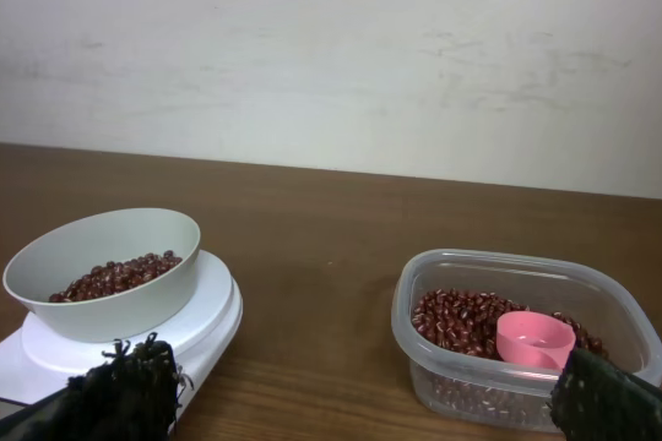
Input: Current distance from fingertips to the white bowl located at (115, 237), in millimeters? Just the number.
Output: 320
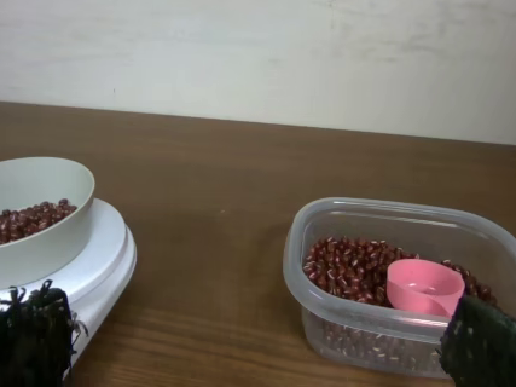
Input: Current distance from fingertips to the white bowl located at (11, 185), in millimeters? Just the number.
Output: 320
